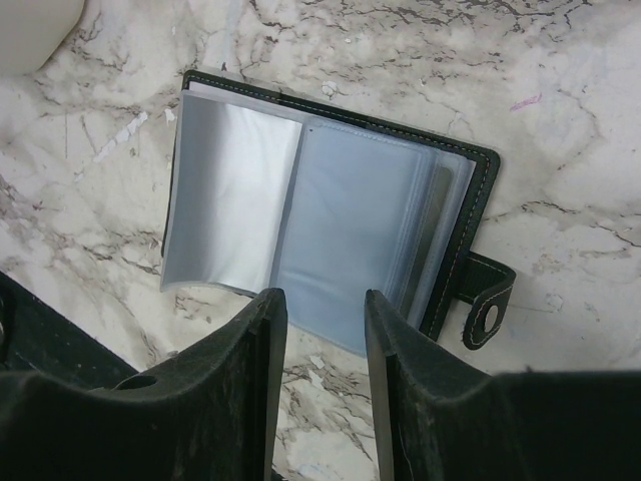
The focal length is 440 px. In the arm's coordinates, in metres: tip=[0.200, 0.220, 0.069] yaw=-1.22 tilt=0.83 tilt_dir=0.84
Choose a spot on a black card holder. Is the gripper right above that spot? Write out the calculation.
Black card holder: at (473, 281)
Spot straight below the gripper: (370, 274)
Gap right in the picture ~ 0.040 m
Gap up in the picture ~ -0.002 m
Picture right, in the arm's axes = (cos(yaw), sin(yaw)) = (cos(-1.22), sin(-1.22)) = (0.344, -0.939)
Picture up, in the arm's axes = (-sin(yaw), cos(yaw)) = (0.939, 0.344)
Move = gap right * picture right + gap up * picture up = 0.040 * (0.344, -0.939) + (-0.002) * (0.939, 0.344) = (0.012, -0.038) m
Target = tip + move = (0.200, 0.220) + (0.012, -0.038) = (0.212, 0.182) m
Length of the move = sqrt(0.012**2 + (-0.038)**2) = 0.040 m
Lined up (within 0.02 m)? 0.040 >= 0.02, so no
